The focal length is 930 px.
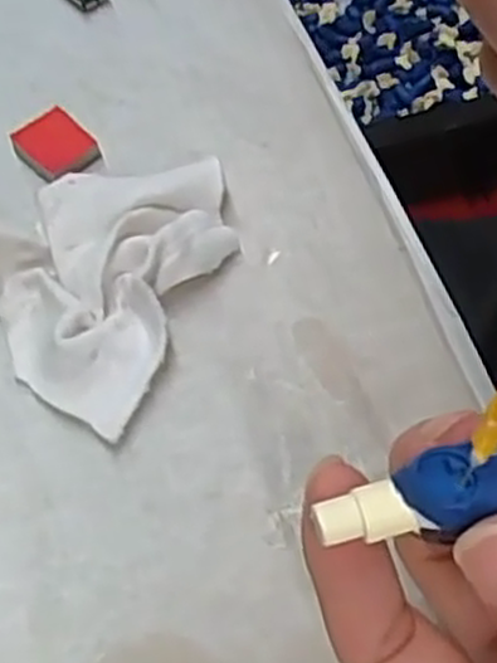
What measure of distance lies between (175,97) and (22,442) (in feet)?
0.39

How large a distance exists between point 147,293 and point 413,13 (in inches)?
17.95

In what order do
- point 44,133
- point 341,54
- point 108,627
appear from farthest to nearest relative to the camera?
point 341,54, point 44,133, point 108,627

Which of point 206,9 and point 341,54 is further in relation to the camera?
point 341,54

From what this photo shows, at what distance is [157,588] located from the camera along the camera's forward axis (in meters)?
0.22

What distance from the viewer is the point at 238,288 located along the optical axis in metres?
0.25

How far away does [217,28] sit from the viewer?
0.30 m

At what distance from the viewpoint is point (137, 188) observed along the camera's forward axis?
0.26 metres

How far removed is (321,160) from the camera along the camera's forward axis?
0.27 m

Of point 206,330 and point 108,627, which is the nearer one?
point 108,627

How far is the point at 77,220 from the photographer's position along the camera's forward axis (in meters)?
0.26

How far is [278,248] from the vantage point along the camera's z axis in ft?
0.85

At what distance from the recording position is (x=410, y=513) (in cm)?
15.0

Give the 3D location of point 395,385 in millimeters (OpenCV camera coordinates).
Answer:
(38, 14, 237)

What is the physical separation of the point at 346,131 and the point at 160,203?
2.46 inches

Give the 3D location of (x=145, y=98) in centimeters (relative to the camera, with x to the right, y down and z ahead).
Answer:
(-3.2, -7.3, 28.9)

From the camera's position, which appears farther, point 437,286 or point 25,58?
point 25,58

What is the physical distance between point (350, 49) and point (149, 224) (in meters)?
0.39

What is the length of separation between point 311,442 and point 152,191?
8.2 cm

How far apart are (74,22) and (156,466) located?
0.16m

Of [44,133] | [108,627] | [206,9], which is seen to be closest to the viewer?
[108,627]

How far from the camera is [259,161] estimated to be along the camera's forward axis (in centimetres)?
27.1

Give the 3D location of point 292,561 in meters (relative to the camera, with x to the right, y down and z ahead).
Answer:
(0.010, 0.054, 0.219)
